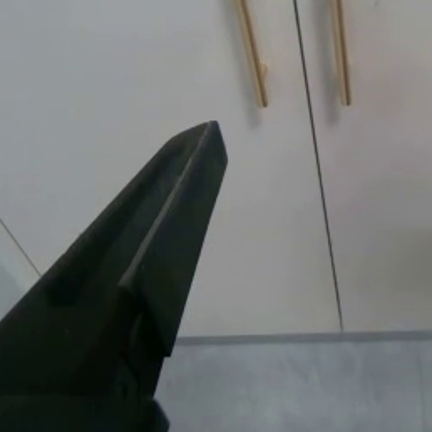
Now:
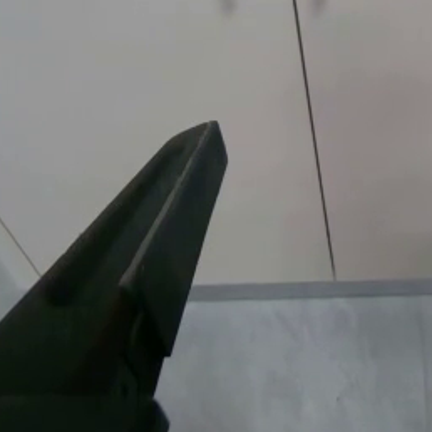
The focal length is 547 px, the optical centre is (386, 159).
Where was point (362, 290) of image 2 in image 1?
[366, 334]
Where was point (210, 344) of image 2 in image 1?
[229, 385]
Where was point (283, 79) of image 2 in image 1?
[300, 176]
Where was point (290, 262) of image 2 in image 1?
[303, 316]
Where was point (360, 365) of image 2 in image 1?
[365, 406]
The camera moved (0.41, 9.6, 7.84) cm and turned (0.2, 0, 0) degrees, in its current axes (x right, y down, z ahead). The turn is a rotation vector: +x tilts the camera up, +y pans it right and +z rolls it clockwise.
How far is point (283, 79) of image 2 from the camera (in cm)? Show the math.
In image 1: (300, 176)
Lens distortion: small
Corrected for the turn = (300, 176) rotated by (-0.2, 0, 0) degrees = (300, 178)
Disparity in y = 178 - 79 = 99 px
Pixels from centre = 178 - 159 = 19 px
Depth = (focal length · move down - pixels from centre · move ahead) / disparity = (547 · 9.6 - 19 · 7.84) / 99 = (5251.2 - 148.96) / 99 = 5102.24 / 99 = 51.5 cm
